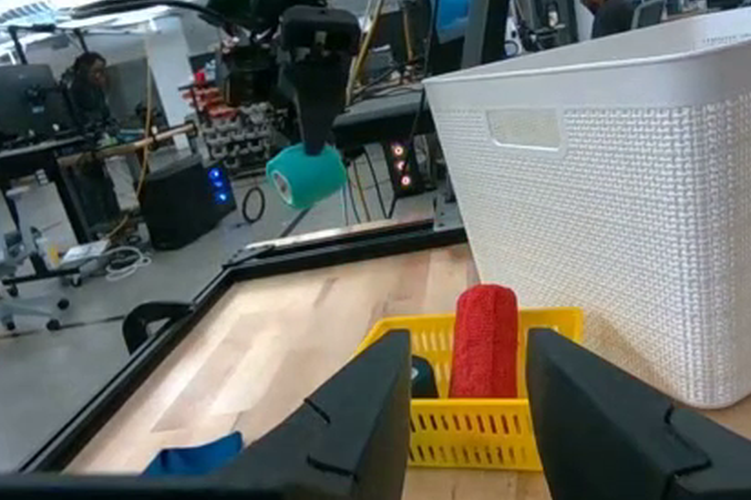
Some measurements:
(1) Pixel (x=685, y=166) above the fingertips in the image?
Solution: Yep.
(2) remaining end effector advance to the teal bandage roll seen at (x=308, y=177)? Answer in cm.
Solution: 37.9 cm.
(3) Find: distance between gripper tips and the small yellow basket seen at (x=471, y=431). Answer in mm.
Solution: 252 mm.
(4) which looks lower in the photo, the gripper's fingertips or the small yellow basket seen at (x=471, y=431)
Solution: The small yellow basket seen at (x=471, y=431).
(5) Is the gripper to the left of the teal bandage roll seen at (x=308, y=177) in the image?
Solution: Nope.
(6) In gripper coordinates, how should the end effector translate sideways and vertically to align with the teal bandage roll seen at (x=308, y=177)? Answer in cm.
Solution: Left: 10.1 cm; down: 5.7 cm.
